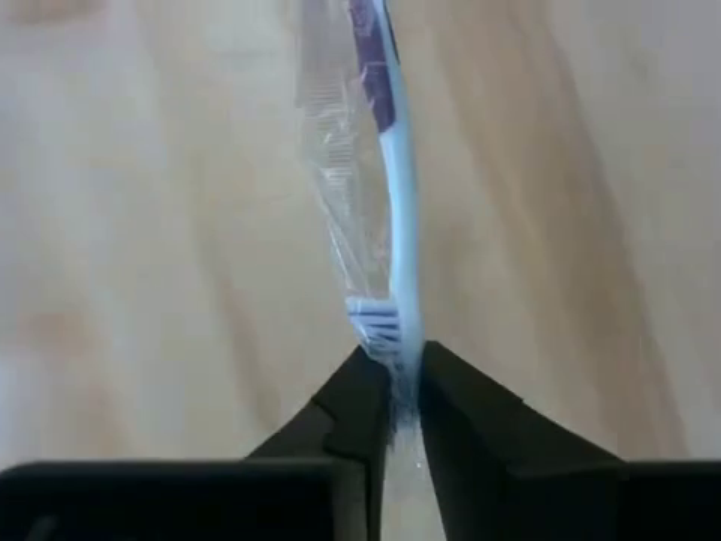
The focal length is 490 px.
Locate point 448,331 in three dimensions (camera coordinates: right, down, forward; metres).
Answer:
(0.040, 0.027, 0.219)

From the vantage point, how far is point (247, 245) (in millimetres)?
225

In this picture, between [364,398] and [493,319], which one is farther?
[493,319]

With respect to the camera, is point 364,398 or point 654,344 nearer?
point 364,398

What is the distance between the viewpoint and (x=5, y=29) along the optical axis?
0.770ft

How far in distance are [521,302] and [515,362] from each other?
0.027 metres

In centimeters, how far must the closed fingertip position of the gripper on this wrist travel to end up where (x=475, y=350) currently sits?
11.8

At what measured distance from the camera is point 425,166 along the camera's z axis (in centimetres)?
22.4

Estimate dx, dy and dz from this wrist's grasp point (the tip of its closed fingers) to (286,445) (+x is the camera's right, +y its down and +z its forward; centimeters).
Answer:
(-1.9, 0.2, -4.8)

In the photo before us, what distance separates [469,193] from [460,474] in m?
0.167

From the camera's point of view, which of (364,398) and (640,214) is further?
(640,214)

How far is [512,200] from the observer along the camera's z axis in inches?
8.76

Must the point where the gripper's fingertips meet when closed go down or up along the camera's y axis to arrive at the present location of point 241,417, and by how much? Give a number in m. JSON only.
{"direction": "down", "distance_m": 0.046}

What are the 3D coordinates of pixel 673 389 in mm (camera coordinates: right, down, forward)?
(140, 53, 216)

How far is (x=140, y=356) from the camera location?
0.222m

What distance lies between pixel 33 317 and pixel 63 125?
0.092 meters

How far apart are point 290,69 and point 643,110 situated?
0.542ft

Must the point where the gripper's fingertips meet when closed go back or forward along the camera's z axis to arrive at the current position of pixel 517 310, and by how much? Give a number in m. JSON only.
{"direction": "forward", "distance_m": 0.110}

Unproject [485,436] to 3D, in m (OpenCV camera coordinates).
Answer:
(0.017, 0.022, 0.064)

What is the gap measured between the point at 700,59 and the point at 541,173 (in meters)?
0.092

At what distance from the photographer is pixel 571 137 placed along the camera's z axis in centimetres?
22.5

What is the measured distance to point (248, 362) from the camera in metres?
0.221

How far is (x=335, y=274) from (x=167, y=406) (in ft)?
0.321

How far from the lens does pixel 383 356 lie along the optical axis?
95 mm

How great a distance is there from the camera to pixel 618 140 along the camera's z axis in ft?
0.736
